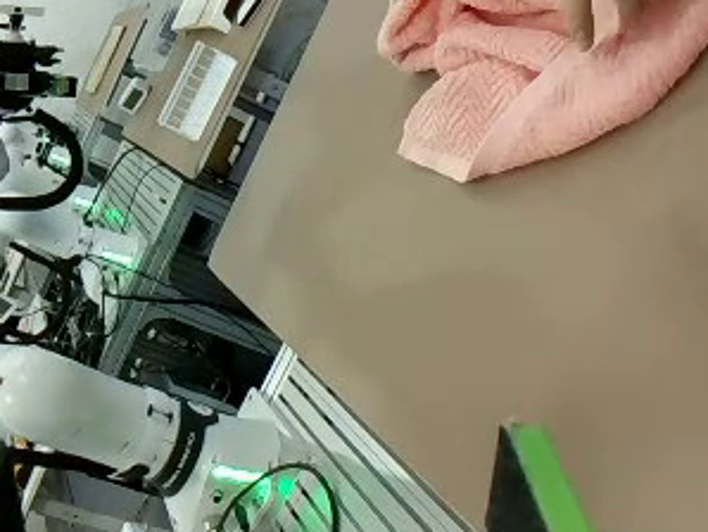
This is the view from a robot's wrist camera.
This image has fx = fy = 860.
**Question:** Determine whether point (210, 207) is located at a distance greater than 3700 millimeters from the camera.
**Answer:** no

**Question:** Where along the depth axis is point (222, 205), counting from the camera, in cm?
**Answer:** Maybe 203.2 centimeters.

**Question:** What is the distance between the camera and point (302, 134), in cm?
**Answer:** That's 110.9 centimeters.

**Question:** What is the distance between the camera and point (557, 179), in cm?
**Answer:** Estimated at 64.8 centimeters.

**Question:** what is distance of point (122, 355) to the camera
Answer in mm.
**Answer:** The depth is 2095 millimeters.

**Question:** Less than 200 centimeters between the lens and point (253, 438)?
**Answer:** yes

